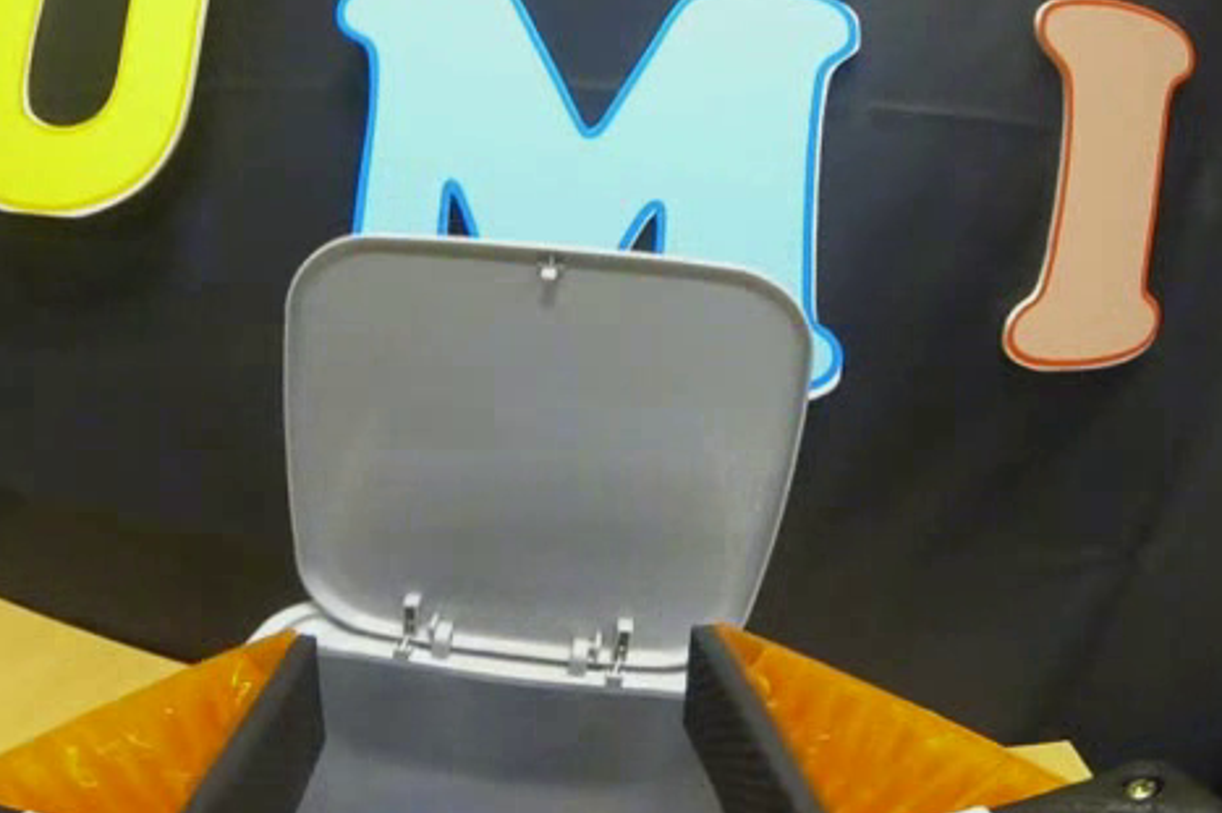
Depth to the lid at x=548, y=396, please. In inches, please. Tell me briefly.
The lid at x=548, y=396 sits 11.6 inches from the camera.
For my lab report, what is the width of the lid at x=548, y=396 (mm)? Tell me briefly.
From the image, the width of the lid at x=548, y=396 is estimated at 192 millimetres.
